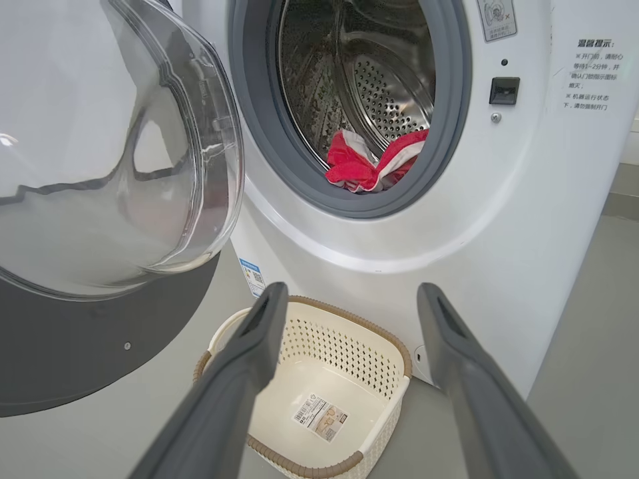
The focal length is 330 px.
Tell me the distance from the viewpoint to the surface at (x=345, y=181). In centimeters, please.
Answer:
51 centimeters
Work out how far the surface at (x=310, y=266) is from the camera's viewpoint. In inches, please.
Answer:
23 inches
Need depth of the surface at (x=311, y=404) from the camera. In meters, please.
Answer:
0.55 meters
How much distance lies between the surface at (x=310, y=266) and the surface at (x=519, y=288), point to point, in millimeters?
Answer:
329 millimeters
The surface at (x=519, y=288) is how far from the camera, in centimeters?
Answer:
34 centimeters
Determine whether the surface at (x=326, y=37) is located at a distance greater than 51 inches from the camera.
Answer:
no
